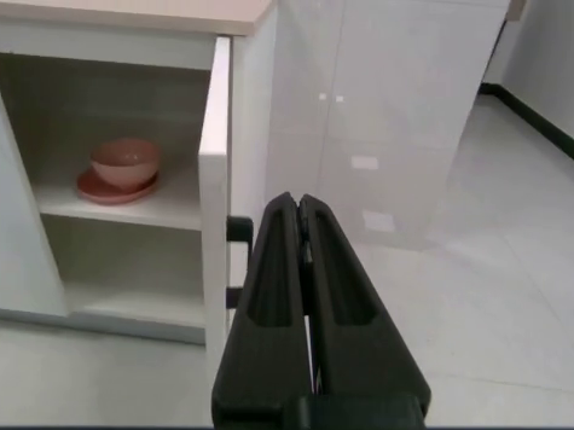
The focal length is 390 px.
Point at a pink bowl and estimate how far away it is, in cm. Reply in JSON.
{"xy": [117, 157], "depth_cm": 83.6}
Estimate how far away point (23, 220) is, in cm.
74.9
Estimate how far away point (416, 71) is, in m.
1.057
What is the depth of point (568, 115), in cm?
195.9
